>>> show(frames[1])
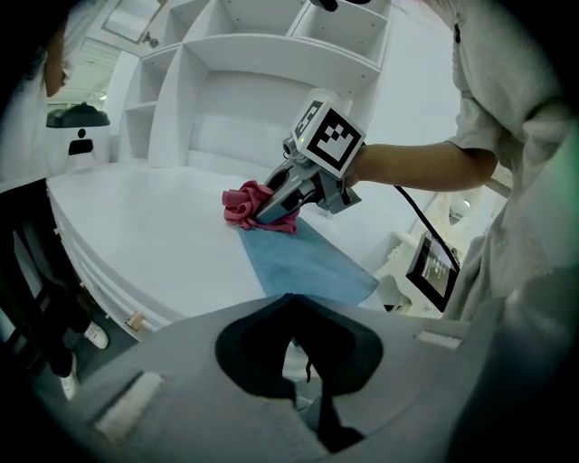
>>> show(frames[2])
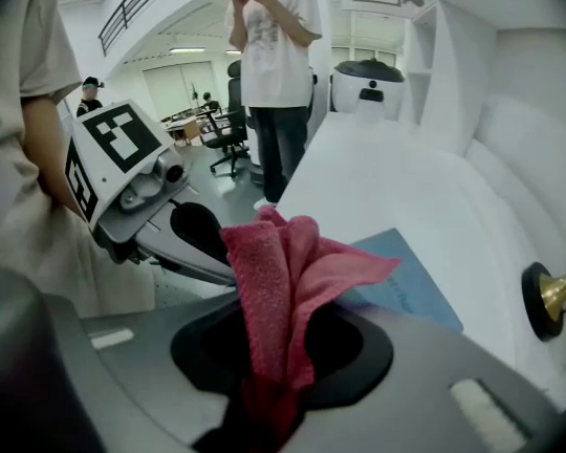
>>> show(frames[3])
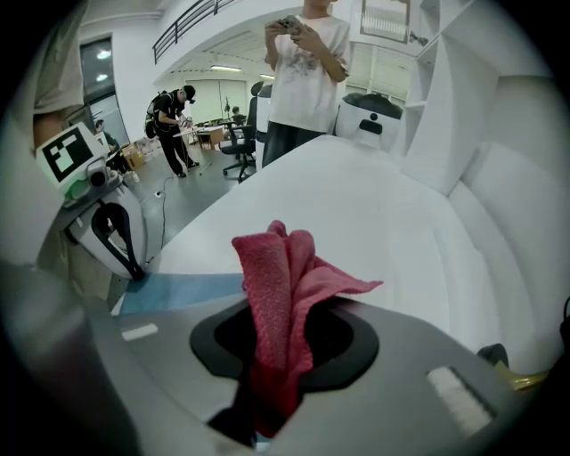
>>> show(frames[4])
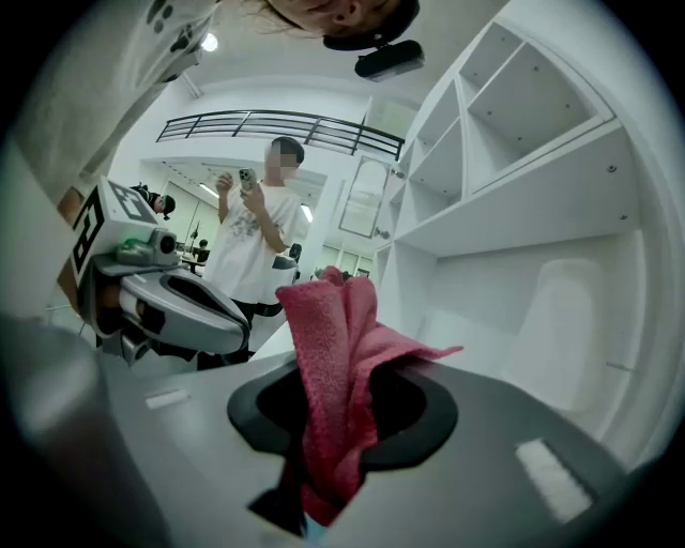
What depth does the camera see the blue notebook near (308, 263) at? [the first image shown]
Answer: 16.7 centimetres
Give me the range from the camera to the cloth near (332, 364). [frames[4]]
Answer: 7.9 centimetres
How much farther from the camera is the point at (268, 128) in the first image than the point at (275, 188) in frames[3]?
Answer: 28.8 centimetres
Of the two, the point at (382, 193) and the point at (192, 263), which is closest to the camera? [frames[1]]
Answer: The point at (192, 263)
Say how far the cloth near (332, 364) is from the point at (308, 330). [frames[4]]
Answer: 2.3 centimetres
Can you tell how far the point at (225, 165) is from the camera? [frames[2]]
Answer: 190.5 centimetres
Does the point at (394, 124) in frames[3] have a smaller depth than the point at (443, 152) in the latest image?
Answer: Nope
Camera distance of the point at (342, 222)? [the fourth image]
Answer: 93.7 centimetres
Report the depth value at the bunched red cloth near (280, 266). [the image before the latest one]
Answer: 8.5 centimetres
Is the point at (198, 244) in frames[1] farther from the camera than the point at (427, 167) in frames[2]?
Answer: Nope
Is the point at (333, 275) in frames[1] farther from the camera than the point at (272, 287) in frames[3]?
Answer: Yep
